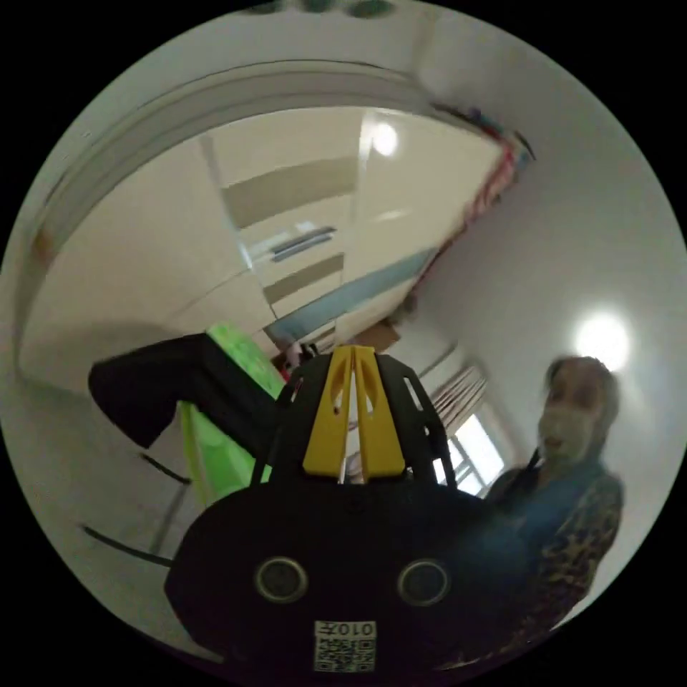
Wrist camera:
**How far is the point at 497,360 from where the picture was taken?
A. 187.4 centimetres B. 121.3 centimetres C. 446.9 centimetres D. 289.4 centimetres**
D. 289.4 centimetres

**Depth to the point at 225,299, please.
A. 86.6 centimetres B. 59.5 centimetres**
A. 86.6 centimetres

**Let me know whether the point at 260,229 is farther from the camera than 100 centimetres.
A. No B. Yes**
A. No

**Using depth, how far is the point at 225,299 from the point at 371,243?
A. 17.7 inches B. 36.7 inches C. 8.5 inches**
B. 36.7 inches

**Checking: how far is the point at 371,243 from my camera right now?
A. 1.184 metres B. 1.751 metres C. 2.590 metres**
A. 1.184 metres

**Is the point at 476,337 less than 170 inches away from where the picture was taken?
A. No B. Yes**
B. Yes

